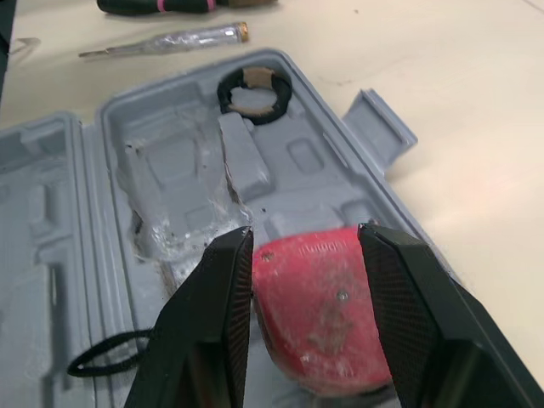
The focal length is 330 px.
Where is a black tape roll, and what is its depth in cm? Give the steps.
Pixel: (252, 76)
Opposite edges: (221, 82), (288, 105)
Apparent size = √((288 - 221)² + (105 - 82)²) = 71 px
Real size ≈ 4.6 cm
Distance from the camera = focal length · real size / apparent size = 330 · 4.6 / 71 = 21.4 cm
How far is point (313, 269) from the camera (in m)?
0.120
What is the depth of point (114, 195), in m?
0.171
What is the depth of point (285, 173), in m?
0.176
